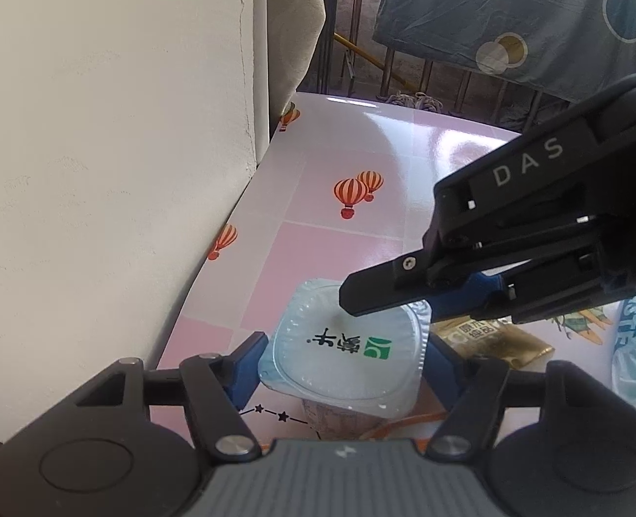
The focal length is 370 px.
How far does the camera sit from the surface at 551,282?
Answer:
14.1 centimeters.
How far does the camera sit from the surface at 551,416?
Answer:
6.0 centimeters.
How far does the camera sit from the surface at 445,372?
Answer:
10.5 centimeters.
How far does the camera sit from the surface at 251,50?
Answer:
26.0 centimeters.
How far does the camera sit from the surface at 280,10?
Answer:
28.4 centimeters.
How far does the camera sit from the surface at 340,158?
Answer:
34.4 centimeters.
